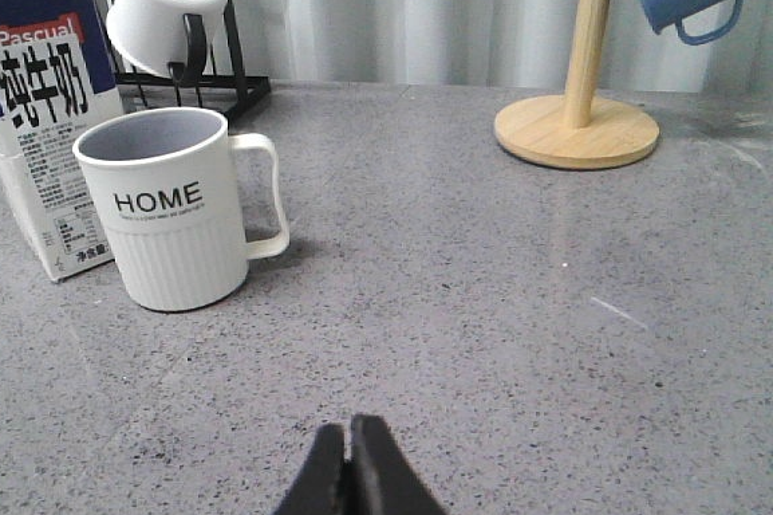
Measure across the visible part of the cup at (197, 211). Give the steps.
Actual span ≈ 11.1 cm
Edge pixels: (158, 109), (229, 294)
Apparent span = √((229 − 158)² + (294 − 109)²) = 198 px
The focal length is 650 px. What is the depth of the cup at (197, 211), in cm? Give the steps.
Distance from the camera = focal length × actual span ÷ apparent span = 650 × 11.1 ÷ 198 = 36.4 cm
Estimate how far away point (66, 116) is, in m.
0.370
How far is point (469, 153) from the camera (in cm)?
52.3
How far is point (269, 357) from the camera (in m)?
0.335
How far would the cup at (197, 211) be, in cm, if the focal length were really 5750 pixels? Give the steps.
Distance from the camera = focal length × actual span ÷ apparent span = 5750 × 11.1 ÷ 198 = 322.3 cm
